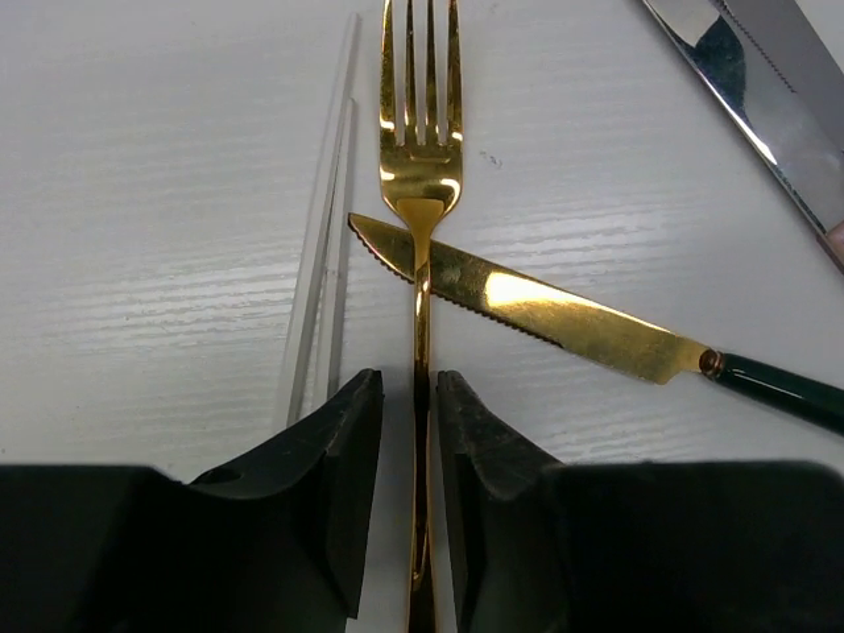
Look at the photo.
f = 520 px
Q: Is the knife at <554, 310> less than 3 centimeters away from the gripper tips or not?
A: no
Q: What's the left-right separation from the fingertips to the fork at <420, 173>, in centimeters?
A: right: 0.4
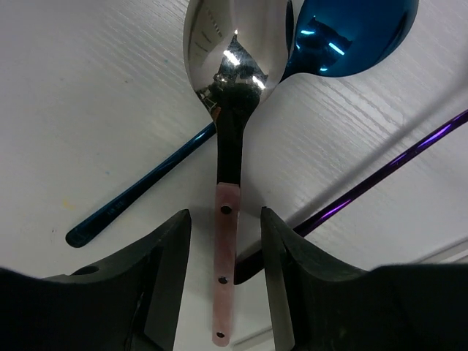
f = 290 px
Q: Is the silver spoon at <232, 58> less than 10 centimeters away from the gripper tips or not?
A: yes
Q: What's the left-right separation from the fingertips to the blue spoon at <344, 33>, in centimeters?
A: right: 4.8
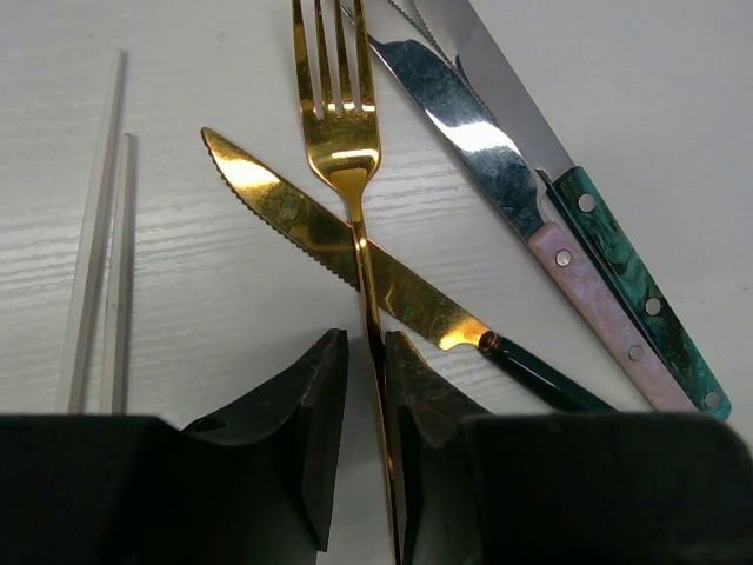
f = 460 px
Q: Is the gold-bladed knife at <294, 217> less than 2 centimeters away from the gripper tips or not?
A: no
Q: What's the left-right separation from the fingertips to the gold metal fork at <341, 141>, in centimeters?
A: left: 0.6
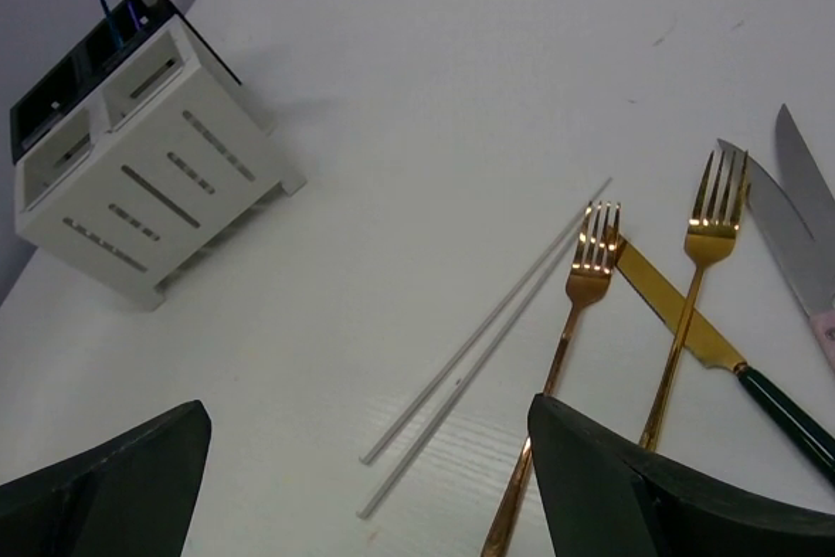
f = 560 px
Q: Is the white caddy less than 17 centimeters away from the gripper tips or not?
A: no
